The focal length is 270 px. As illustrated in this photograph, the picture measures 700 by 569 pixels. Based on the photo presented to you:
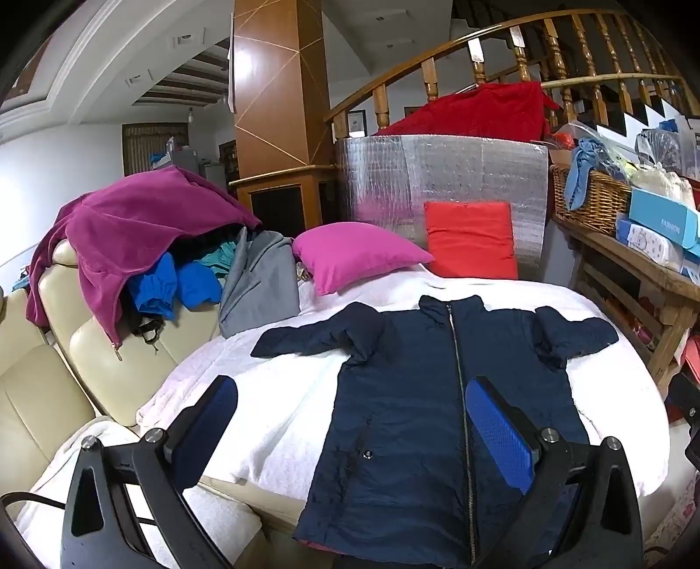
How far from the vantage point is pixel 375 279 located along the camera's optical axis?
0.914m

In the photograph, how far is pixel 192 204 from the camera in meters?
0.651

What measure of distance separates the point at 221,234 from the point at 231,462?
72.7 centimetres

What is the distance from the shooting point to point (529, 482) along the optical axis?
53 mm

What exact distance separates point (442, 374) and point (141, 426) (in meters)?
0.698

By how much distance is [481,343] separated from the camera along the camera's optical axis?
58.9cm

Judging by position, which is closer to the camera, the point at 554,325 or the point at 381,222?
the point at 554,325

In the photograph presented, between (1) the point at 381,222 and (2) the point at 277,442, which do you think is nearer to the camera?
(2) the point at 277,442

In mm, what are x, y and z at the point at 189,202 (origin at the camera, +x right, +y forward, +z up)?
(-466, 644, 288)

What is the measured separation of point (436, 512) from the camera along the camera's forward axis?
0.265m

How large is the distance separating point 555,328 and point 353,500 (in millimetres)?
583

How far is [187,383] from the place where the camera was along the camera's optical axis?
0.538m

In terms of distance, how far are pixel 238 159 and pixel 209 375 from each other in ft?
3.220

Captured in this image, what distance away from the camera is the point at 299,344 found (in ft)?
2.018

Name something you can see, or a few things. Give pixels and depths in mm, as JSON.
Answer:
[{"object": "white blanket", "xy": [280, 394], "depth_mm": 503}, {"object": "navy zip-front jacket", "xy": [420, 416], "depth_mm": 413}]

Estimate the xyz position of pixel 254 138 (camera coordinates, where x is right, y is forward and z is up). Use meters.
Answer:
(-0.421, 0.980, 0.723)

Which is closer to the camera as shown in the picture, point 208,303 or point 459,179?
point 208,303

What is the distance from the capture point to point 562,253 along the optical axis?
3.329 ft
